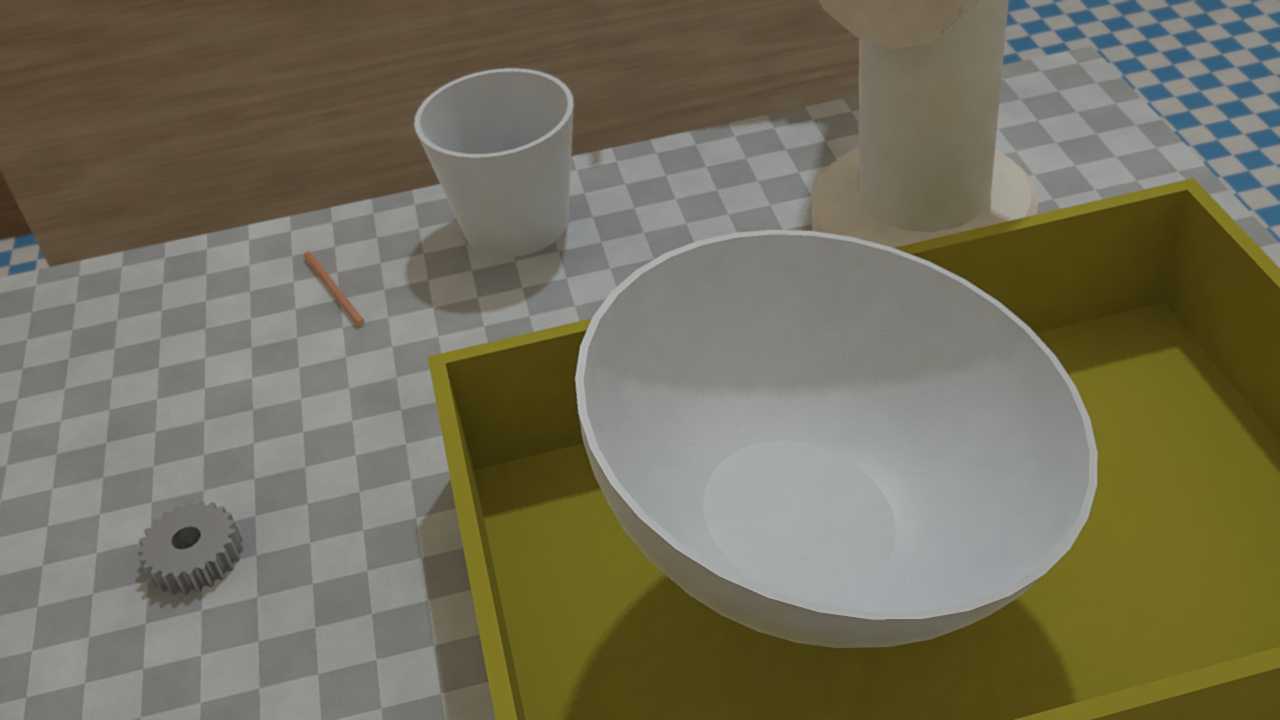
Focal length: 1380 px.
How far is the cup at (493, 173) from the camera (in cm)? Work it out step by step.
Physical size ≈ 10.9 cm
Edges: (493, 70), (493, 255)
Size in pixels = 255 − 70 = 185 px
Depth = focal length × physical size ÷ size in pixels = 1380 × 10.9 ÷ 185 = 81.3 cm
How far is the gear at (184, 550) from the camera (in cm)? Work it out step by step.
Physical size ≈ 4.5 cm
Edges: (145, 570), (236, 525)
Size in pixels = √((236 − 145)² + (570 − 525)²) = 102 px
Depth = focal length × physical size ÷ size in pixels = 1380 × 4.5 ÷ 102 = 60.9 cm
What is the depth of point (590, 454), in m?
0.493
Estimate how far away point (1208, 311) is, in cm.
67.5
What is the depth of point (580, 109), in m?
1.132
